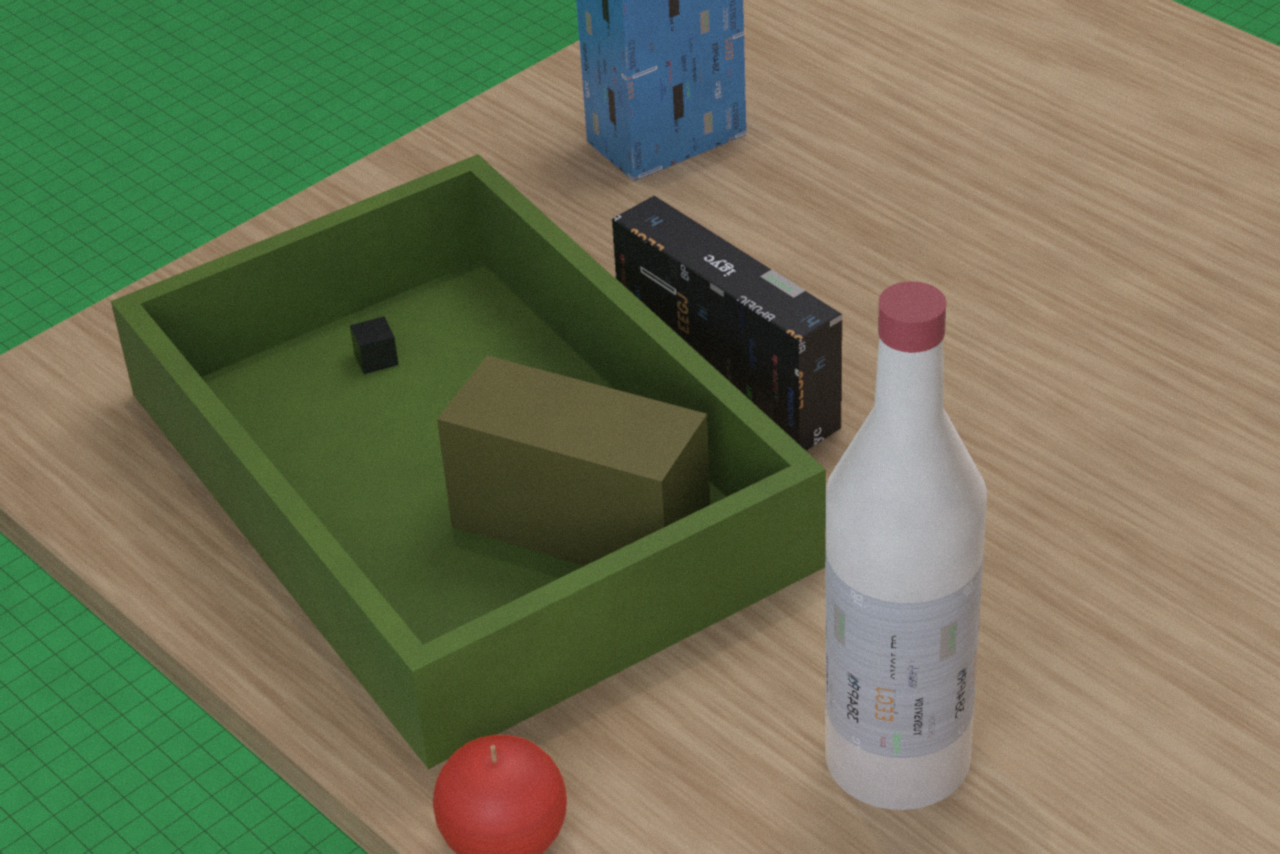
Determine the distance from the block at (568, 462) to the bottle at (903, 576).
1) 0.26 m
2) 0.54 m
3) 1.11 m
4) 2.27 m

1

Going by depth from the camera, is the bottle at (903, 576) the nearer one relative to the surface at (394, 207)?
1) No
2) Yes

2

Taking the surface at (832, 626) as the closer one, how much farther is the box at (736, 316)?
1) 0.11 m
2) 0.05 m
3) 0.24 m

3

